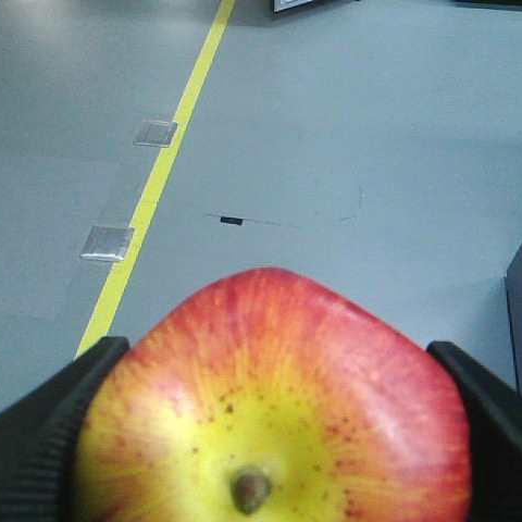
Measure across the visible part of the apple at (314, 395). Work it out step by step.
Physical span ~ 6.7 cm
Edges: (96, 395), (458, 395)
Span in the image = 458 - 96 = 362 px
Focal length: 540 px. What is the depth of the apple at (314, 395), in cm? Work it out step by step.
Depth = focal length * physical span / span in the image = 540 * 6.7 / 362 = 10.0 cm
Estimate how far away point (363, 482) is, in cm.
8.9
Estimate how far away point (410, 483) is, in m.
0.089
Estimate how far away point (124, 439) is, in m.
0.092
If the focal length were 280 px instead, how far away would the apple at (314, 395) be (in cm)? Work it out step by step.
Depth = focal length * physical span / span in the image = 280 * 6.7 / 362 = 5.2 cm
